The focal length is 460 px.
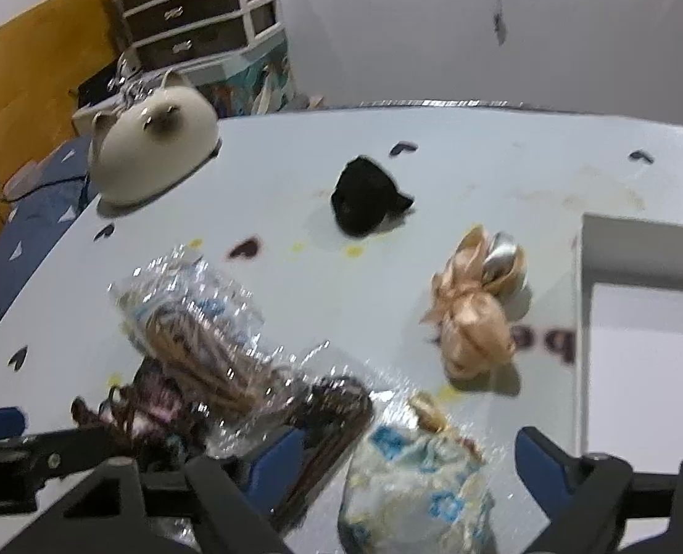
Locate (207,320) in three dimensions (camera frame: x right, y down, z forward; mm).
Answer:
(-91, 27, 299)

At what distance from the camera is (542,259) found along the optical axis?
1.062ft

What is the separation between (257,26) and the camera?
0.98m

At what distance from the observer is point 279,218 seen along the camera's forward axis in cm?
42.8

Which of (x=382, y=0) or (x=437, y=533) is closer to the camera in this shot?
(x=437, y=533)

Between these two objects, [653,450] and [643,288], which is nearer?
[653,450]

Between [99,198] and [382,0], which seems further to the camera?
[382,0]

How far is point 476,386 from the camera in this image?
0.26 metres

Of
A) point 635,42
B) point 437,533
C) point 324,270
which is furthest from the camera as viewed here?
point 635,42

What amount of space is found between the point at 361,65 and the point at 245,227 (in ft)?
2.90

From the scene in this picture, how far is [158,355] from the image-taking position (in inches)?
11.34

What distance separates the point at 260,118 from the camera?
24.31 inches

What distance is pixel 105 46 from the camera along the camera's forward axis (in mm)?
1139

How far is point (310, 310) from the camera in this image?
0.34 meters

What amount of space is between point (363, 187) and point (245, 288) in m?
0.13

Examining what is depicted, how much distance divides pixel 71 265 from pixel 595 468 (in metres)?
0.54

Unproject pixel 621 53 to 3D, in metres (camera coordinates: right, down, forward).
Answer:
(0.647, -0.568, 0.866)

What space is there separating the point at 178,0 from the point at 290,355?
97.2 cm

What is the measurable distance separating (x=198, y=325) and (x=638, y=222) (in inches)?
11.93

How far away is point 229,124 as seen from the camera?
2.058 ft

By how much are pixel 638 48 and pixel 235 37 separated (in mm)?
947

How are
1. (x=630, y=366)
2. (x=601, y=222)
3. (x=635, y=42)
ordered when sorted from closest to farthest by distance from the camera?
1. (x=630, y=366)
2. (x=601, y=222)
3. (x=635, y=42)

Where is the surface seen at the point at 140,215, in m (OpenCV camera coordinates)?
(-0.236, -0.075, 0.500)
